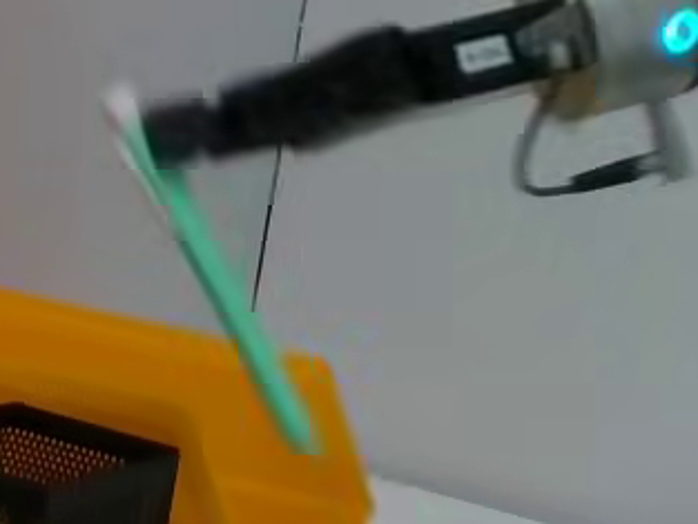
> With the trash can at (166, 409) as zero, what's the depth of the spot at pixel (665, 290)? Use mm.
Approx. 390mm.
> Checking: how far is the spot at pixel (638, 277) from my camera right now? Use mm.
Approx. 901mm.
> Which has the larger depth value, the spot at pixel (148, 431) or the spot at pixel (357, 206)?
The spot at pixel (357, 206).
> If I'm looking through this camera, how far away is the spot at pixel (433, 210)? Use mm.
Approx. 946mm.
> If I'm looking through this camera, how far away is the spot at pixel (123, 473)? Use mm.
Approx. 454mm.
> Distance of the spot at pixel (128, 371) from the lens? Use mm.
Approx. 661mm.
